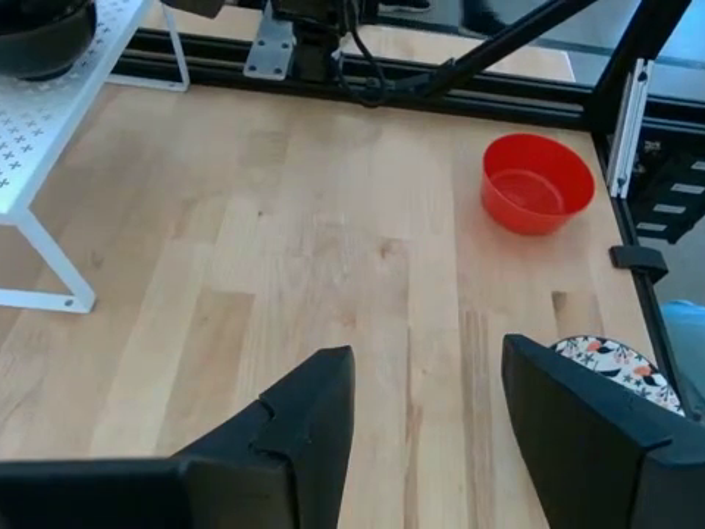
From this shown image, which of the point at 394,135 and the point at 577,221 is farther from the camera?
the point at 394,135

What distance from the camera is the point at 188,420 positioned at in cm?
36.8

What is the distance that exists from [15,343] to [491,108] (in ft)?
1.812

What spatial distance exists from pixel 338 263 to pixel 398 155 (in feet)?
0.554

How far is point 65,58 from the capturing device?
349 mm

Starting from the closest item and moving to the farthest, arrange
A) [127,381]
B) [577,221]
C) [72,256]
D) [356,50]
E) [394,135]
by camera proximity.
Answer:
[127,381] → [72,256] → [577,221] → [394,135] → [356,50]

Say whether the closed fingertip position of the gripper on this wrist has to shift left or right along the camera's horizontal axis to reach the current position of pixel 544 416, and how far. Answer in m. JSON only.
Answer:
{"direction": "right", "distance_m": 0.018}

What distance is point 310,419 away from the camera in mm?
69

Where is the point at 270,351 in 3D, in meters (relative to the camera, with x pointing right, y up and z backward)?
(-0.068, -0.073, -0.404)

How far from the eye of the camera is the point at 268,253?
46.1 cm

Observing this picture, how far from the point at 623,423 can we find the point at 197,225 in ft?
1.497

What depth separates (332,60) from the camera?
582 millimetres

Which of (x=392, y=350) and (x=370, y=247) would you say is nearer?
(x=392, y=350)

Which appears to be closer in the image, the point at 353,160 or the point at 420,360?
the point at 420,360

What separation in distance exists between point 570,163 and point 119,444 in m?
0.501

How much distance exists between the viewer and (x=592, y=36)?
7.517ft

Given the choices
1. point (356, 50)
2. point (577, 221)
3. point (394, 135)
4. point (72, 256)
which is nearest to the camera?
point (72, 256)

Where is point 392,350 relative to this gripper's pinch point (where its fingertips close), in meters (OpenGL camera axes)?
(0.019, -0.054, -0.302)

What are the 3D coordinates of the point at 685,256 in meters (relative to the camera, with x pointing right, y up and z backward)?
(1.140, 0.028, -1.556)

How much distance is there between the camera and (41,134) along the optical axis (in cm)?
33.8

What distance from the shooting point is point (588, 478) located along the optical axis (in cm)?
6.8

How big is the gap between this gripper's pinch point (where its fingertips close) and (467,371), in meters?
0.315

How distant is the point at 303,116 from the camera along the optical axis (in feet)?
1.892

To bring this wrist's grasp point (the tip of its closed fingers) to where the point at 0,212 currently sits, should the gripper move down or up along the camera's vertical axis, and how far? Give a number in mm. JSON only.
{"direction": "up", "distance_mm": 52}

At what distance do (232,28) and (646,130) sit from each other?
1.864ft

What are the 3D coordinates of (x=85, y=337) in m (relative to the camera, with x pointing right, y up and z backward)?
(-0.219, -0.060, -0.403)

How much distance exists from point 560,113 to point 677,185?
0.219 meters
